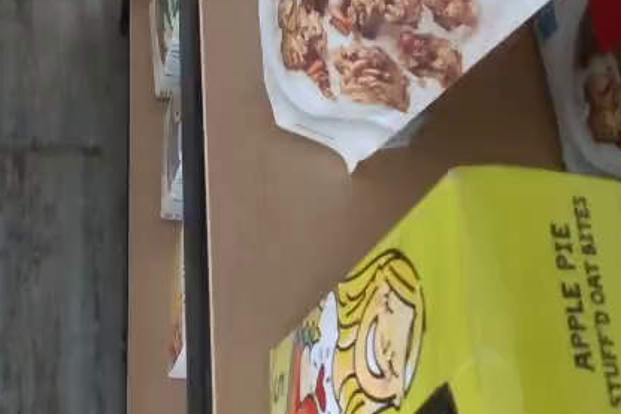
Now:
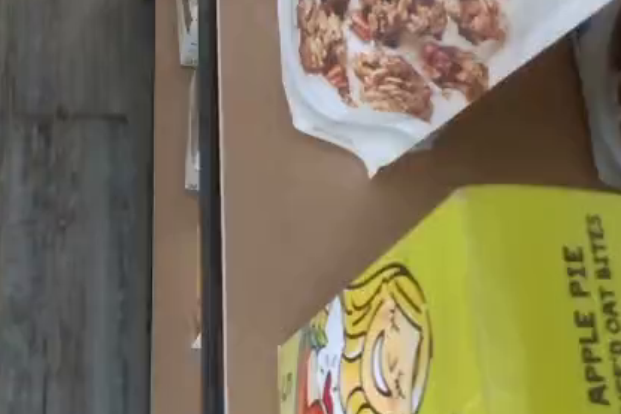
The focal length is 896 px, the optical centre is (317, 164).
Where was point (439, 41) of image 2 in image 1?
[415, 29]
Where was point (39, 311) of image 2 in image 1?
[13, 344]
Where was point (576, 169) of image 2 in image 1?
[548, 162]
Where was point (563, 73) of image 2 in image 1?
[532, 74]
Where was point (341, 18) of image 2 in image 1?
[321, 14]
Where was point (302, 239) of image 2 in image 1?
[285, 231]
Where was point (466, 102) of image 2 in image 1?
[441, 89]
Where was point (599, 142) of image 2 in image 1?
[567, 138]
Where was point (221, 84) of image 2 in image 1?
[205, 85]
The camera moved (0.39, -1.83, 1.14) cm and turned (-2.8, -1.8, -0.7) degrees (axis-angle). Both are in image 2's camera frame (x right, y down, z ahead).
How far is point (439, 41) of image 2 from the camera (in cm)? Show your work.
Same point in image 1: (415, 29)
Lens distortion: small
Corrected for the turn = (415, 29) rotated by (2.8, 1.8, 0.7) degrees = (447, -15)
Disparity in y = -15 - 41 = -56 px
Pixels from centre = -15 - 164 = -179 px
Depth = (focal length · move down - pixels from centre · move ahead) / disparity = (896 · (-1.83) - (-179) · 1.14) / (-56) = (-1639.68 - (-204.06)) / (-56) = -1435.62 / (-56) = 25.6 cm
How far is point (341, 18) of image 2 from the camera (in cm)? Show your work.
Same point in image 1: (321, 14)
Lens distortion: small
Corrected for the turn = (321, 14) rotated by (2.8, 1.8, 0.7) degrees = (351, -31)
Disparity in y = -31 - 18 = -49 px
Pixels from centre = -31 - 164 = -195 px
Depth = (focal length · move down - pixels from centre · move ahead) / disparity = (896 · (-1.83) - (-195) · 1.14) / (-49) = (-1639.68 - (-222.3)) / (-49) = -1417.38 / (-49) = 28.9 cm
